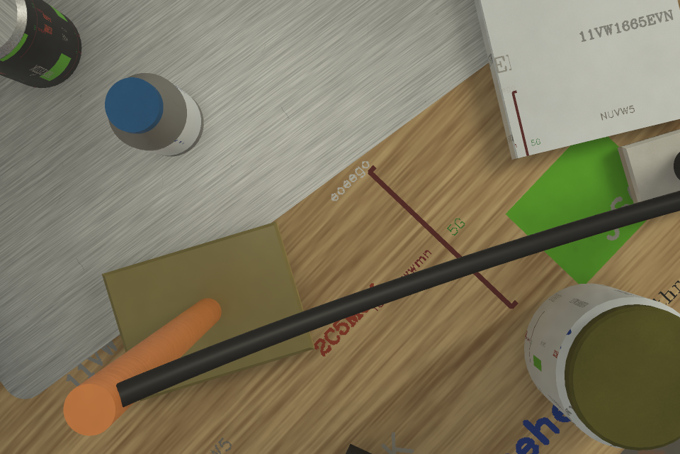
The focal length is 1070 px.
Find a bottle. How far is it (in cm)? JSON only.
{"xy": [154, 115], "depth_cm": 58.7}
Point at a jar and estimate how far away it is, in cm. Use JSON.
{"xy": [609, 364], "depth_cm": 59.4}
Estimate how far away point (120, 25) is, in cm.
71.9
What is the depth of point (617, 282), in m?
0.725
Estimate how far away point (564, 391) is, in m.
0.612
